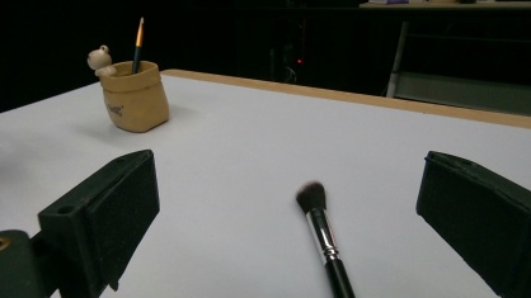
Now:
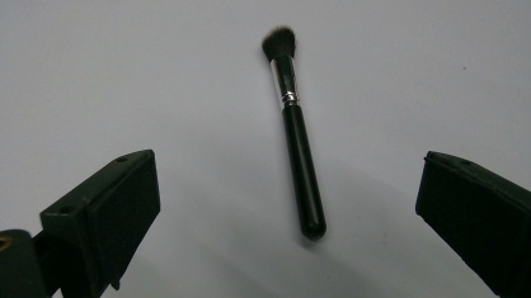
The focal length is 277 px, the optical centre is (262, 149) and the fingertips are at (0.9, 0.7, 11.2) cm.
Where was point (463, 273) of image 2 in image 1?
out of view
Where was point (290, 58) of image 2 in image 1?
[323, 211]
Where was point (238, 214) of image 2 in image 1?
out of view
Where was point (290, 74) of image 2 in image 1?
[326, 226]
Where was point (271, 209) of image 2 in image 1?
out of view
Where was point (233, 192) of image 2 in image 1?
out of view
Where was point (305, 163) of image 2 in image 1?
out of view
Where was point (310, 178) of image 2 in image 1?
out of view
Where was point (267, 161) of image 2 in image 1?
out of view
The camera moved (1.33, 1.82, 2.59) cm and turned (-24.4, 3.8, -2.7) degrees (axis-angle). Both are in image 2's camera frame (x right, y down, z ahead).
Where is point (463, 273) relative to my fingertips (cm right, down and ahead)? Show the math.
Same point in image 1: out of view, so can't triangulate
Depth by eye ≈ 12.1 cm
Right of the camera = (x - centre x) · depth / focal length = (463 - 262) · 12.1 / 277 = 8.8 cm
Down from the camera = (y - centre y) · depth / focal length = (273 - 149) · 12.1 / 277 = 5.4 cm
From the fingertips = (right, down, depth) - fingertips = (8.8, 5.4, 12.1) - (0.9, 0.7, 11.2) = (7.9, 4.7, 0.9) cm
Between the fingers? no
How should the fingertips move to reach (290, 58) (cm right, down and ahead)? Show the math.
Same point in image 1: (323, 211)
Lens distortion: small
Without the rotation = (323, 211) rotated by (24.4, -3.8, 2.7) degrees = (303, 94)
Disparity in y = 94 - 58 = 36 px
Pixels from centre = 94 - 149 = -55 px
Depth = (focal length · move down - pixels from centre · move ahead) / disparity = (277 · 1.82 - (-55) · 2.59) / 36 = (504.14 - (-142.45)) / 36 = 646.59 / 36 = 18.0 cm
Right of the camera = (x - centre x) · depth / focal length = (290 - 262) · 18.0 / 277 = 1.8 cm
Down from the camera = (y - centre y) · depth / focal length = (58 - 149) · 18.0 / 277 = -5.9 cm
From the fingertips = (right, down, depth) - fingertips = (1.8, -5.9, 18.0) - (0.9, 0.7, 11.2) = (0.9, -6.6, 6.8) cm
Between the fingers? no
